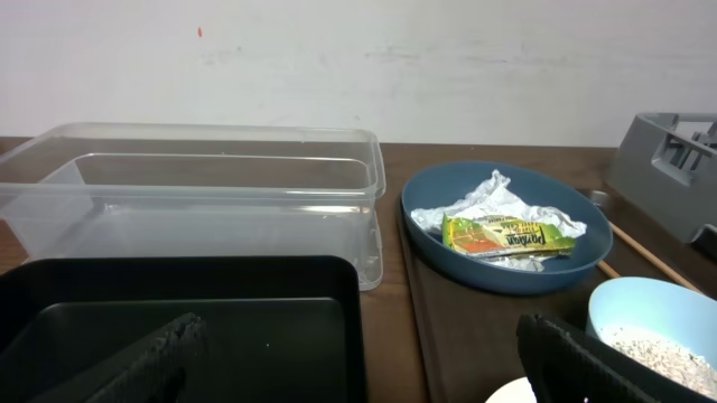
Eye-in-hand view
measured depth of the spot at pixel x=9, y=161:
0.310 metres.
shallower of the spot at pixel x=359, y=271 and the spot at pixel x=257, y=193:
The spot at pixel x=257, y=193.
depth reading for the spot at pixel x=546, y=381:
0.085 metres.
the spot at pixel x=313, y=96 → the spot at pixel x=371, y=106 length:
0.094 metres.
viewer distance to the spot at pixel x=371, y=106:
0.588 metres.
